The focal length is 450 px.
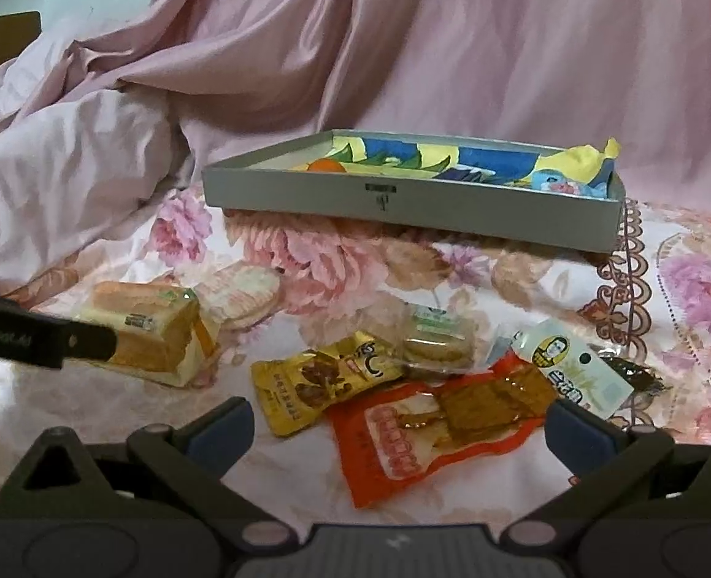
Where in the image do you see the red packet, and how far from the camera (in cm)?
[425,433], 24.1 cm

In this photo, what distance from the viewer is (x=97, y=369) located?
30.0cm

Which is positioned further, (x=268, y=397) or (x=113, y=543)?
(x=268, y=397)

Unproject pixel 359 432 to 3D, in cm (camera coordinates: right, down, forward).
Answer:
(0.1, 8.1, 24.8)

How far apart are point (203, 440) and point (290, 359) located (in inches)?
8.14

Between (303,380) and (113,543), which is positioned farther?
(303,380)

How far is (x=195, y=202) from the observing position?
0.465m

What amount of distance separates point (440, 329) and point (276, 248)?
189 millimetres

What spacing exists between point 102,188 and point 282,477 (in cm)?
41.1

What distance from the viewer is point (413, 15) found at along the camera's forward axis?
0.590m

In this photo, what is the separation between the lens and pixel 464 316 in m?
0.320

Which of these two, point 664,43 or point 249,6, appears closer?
point 664,43

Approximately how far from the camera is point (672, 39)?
16.66 inches

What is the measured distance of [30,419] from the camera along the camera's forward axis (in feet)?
0.790

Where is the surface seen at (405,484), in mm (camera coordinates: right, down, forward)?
(23, 97, 211)

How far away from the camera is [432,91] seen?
60.9cm

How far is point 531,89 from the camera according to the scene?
1.736 feet

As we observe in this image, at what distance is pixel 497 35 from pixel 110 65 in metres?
0.574
